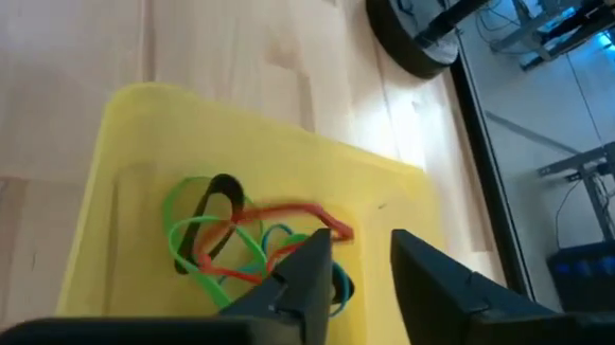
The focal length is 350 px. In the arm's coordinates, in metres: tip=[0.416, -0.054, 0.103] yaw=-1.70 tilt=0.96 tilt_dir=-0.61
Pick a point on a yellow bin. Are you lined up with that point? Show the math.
Yellow bin: at (127, 159)
Spot straight below the gripper: (242, 295)
Error right in the image: about -0.073 m
Error up in the image: about 0.063 m
Image right, in the arm's axes = (cos(yaw), sin(yaw)) = (cos(-1.70), sin(-1.70)) = (-0.129, -0.992)
Image up, in the arm's axes = (-sin(yaw), cos(yaw)) = (0.992, -0.129)
Move = error right * image right + error up * image up = -0.073 * (-0.129, -0.992) + 0.063 * (0.992, -0.129) = (0.072, 0.064) m
New position = tip + move = (0.416, -0.054) + (0.072, 0.064) = (0.488, 0.010) m
Distance to move = sqrt(0.072^2 + 0.064^2) = 0.096 m
Lined up (within 0.02 m)? 0.096 >= 0.02, so no
